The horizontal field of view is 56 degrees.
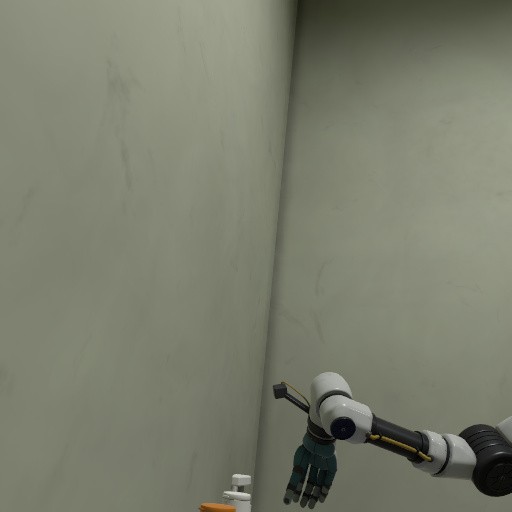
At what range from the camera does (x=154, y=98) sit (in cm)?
56.4

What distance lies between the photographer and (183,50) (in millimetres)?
653

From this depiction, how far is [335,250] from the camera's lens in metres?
1.388

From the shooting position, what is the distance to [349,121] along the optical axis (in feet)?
5.078

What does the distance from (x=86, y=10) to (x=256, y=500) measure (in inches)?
44.32

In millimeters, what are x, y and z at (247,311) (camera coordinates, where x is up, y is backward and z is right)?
(-126, -1080, -19)

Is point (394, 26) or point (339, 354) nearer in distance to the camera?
point (339, 354)

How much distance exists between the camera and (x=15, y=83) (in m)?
0.336

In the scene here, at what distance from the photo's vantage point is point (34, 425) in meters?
0.366

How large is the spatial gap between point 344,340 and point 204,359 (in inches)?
23.79

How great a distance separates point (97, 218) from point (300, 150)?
1.172m

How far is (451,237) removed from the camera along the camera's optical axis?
1339 mm

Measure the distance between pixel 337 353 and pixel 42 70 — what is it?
1067 millimetres

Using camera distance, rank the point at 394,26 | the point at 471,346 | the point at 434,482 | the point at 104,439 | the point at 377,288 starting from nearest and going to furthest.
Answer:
the point at 104,439
the point at 434,482
the point at 471,346
the point at 377,288
the point at 394,26

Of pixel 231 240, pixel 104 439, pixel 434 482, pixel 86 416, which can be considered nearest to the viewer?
pixel 86 416

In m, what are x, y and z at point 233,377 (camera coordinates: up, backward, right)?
(-0.247, -0.969, -0.046)

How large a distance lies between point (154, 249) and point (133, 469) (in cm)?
25.1

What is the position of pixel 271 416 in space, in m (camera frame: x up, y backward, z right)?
(-0.419, -1.246, 0.040)

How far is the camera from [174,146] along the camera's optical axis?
0.629 meters

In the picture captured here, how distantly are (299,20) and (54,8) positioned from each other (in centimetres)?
156.5

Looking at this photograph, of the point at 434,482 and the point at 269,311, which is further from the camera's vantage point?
the point at 269,311

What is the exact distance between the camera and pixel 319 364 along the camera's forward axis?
1.273 meters

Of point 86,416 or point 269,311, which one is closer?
point 86,416
